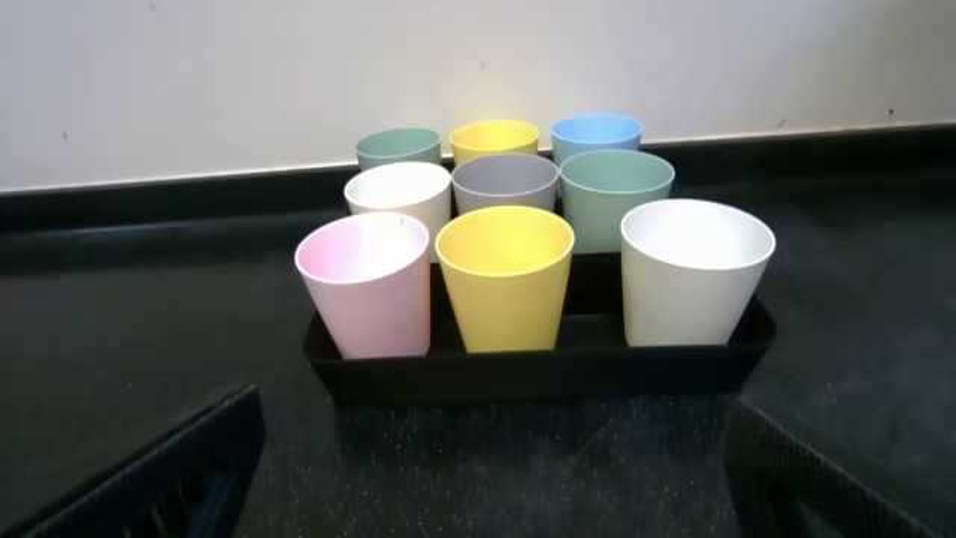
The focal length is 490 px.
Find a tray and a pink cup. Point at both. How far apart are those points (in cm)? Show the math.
Tray: pixel (539, 372), depth: about 28.7 cm
Pink cup: pixel (366, 284), depth: about 26.2 cm
Offset in the image plane: about 11.1 cm
Depth offset = 28.7 - 26.2 = 2.5 cm
Distance = sqrt(offset in the image plane^2 + depth offset^2) = sqrt(11.1^2 + 2.5^2) = 11.4 cm
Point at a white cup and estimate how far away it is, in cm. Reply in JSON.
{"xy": [695, 272], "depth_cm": 25.9}
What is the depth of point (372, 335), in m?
0.283
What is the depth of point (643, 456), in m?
0.260
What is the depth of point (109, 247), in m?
0.524
